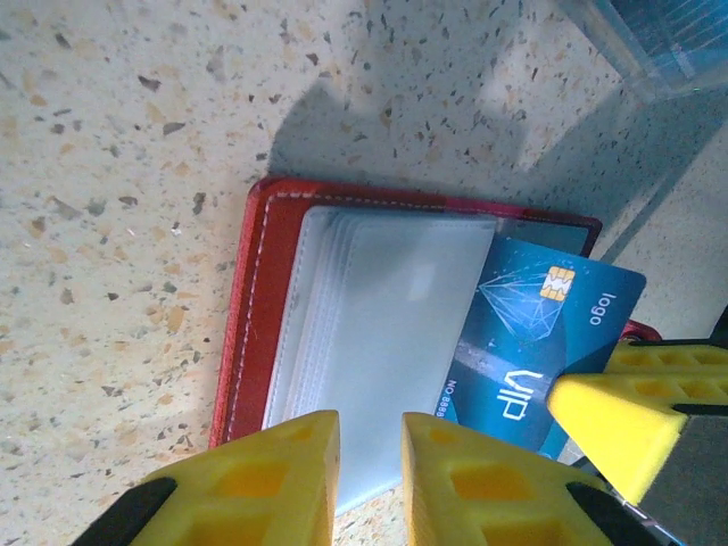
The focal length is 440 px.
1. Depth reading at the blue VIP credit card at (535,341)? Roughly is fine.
approx. 143 mm
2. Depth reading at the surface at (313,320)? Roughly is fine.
approx. 99 mm
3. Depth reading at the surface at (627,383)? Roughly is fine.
approx. 141 mm
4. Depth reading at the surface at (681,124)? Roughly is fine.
approx. 216 mm
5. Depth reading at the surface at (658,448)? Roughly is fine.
approx. 126 mm
